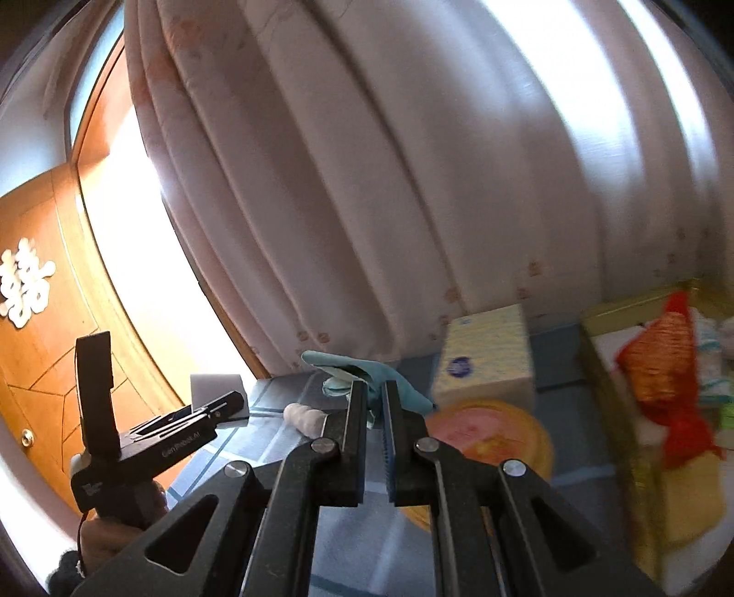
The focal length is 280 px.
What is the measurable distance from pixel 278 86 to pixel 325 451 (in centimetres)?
35.0

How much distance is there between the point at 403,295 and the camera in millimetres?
330

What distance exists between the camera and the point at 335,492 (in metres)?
0.07

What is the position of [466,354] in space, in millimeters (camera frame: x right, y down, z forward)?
(90, 37, 246)

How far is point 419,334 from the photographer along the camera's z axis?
1.158 ft

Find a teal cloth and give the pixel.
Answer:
(362, 373)

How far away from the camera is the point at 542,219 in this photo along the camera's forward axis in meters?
0.23

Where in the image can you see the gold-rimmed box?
[610, 394]

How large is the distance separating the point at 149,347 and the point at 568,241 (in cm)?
124.2

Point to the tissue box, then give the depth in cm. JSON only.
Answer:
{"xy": [486, 363], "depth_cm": 22.3}

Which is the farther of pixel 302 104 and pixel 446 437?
pixel 302 104

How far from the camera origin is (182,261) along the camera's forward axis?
517 millimetres

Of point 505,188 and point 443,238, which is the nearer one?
point 505,188

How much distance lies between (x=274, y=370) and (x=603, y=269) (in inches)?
20.27

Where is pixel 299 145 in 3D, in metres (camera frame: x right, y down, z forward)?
(-0.075, -0.189, 0.273)

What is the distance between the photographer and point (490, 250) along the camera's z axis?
273 mm

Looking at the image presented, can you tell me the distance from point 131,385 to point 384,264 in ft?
3.38

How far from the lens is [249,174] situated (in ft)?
0.94

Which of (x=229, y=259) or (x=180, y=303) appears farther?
(x=180, y=303)

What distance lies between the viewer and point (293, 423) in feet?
1.06
